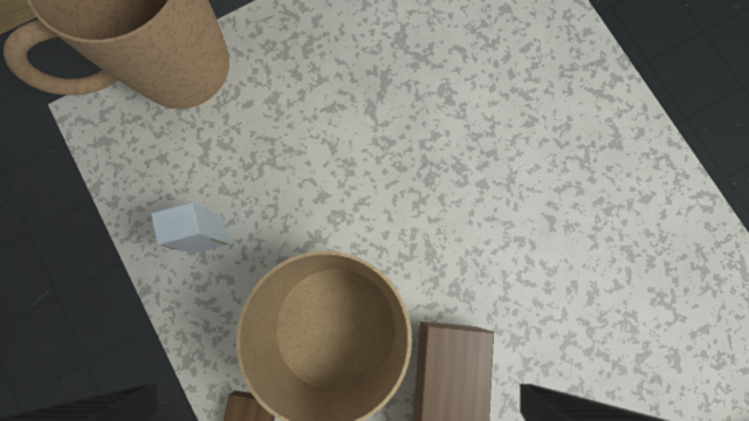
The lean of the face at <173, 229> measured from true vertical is 90°.
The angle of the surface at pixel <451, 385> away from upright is 90°.
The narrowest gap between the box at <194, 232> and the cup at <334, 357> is 0.046 metres.
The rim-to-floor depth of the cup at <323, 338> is 0.072 metres.
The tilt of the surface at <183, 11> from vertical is 1°.
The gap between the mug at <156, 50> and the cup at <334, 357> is 0.128 metres.
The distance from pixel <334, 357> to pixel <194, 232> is 0.113 metres.
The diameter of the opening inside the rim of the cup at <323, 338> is 0.080 metres.
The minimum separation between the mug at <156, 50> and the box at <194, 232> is 0.074 metres.
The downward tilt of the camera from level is 80°.
